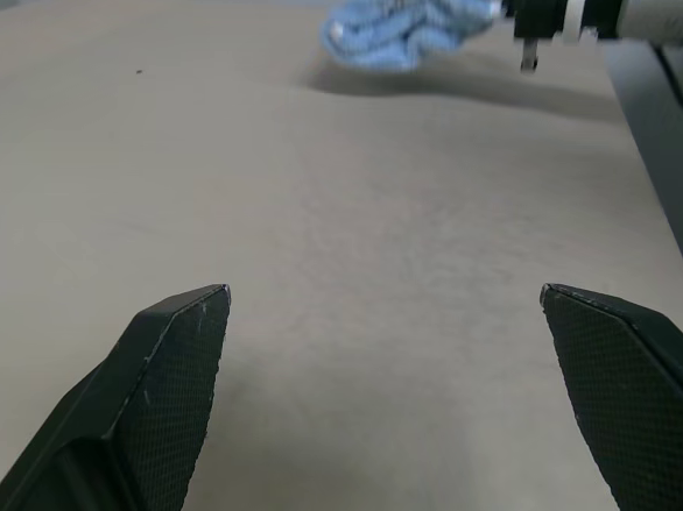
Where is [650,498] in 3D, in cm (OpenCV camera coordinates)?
(4.6, 3.6, 6.7)

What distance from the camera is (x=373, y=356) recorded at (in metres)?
0.19

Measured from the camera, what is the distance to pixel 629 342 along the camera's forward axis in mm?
71

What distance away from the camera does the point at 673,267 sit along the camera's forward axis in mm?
246

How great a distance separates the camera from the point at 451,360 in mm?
193

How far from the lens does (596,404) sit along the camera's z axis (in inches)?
3.21

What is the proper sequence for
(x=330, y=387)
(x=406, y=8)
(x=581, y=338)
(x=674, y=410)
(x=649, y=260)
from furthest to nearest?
(x=406, y=8) > (x=649, y=260) > (x=330, y=387) > (x=581, y=338) > (x=674, y=410)

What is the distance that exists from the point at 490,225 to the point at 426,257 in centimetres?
5.2

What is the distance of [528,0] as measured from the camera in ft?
1.13

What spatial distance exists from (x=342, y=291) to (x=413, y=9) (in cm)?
27.0

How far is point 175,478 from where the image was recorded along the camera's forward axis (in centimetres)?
7.0

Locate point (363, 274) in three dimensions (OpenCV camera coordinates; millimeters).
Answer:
(11, 10, 234)

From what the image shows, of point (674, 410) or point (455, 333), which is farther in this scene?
point (455, 333)

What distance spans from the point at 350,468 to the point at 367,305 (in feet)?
0.26

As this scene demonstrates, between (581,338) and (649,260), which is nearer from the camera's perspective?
(581,338)

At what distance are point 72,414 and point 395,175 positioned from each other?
0.893 feet

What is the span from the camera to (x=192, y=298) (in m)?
0.09

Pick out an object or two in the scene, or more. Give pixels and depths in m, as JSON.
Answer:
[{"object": "towel", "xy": [403, 22], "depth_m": 0.379}]
